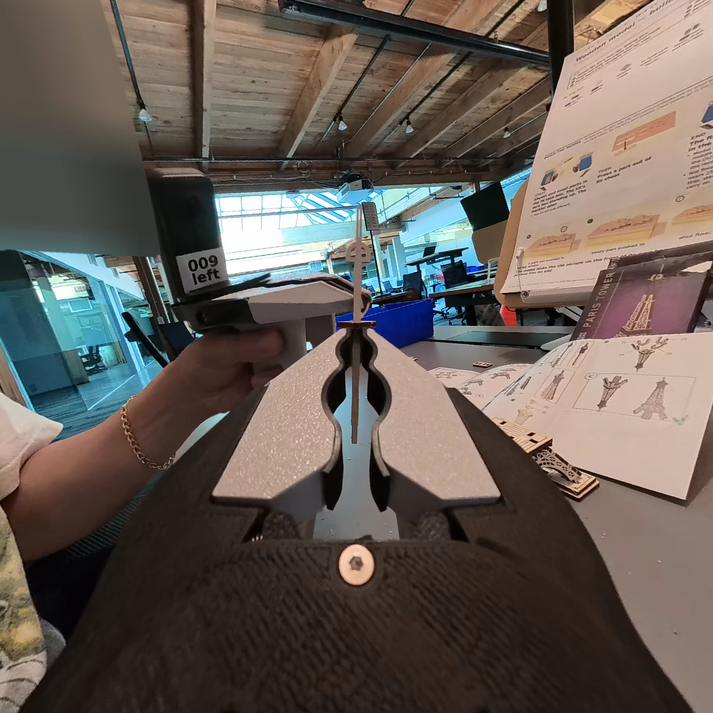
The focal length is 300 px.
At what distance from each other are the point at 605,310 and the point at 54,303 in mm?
6292

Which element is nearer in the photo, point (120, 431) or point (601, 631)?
point (601, 631)

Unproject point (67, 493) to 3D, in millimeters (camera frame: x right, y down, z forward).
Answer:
(-248, 118, 257)

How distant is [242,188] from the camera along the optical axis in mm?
4964

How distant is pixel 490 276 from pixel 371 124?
156.39 inches

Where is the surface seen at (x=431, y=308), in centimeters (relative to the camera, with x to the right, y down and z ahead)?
(20.2, -12.9, 80.6)

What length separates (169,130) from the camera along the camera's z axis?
3.880m

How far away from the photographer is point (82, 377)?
4631mm

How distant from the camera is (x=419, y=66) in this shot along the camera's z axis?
11.843 feet

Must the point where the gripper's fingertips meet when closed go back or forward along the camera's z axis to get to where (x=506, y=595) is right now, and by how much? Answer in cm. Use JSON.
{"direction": "back", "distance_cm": 10.6}

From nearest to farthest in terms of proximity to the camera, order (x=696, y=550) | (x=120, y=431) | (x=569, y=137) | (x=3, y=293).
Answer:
1. (x=696, y=550)
2. (x=120, y=431)
3. (x=569, y=137)
4. (x=3, y=293)

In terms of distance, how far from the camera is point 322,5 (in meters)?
2.248

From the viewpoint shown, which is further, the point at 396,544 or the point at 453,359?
the point at 453,359

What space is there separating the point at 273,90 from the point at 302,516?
16.103ft

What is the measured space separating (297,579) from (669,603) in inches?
7.30

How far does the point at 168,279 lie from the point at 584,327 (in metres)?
0.421

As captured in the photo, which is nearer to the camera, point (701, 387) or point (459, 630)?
point (459, 630)

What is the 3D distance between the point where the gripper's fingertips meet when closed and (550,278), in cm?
41.1

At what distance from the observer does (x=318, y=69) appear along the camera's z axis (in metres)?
3.298

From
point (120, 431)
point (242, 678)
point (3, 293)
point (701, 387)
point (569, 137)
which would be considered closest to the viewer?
point (242, 678)

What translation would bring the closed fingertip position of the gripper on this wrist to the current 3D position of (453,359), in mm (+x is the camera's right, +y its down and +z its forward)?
(185, 20, 418)

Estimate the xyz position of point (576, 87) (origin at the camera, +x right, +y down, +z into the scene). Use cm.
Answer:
(36.0, -44.1, 49.0)

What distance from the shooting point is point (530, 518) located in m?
0.060

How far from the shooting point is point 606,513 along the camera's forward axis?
183 millimetres

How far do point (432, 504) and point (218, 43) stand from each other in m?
4.334

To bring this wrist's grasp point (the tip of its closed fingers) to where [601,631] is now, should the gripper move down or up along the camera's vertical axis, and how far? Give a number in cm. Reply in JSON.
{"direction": "down", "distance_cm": 5.7}

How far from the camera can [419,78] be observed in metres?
3.663
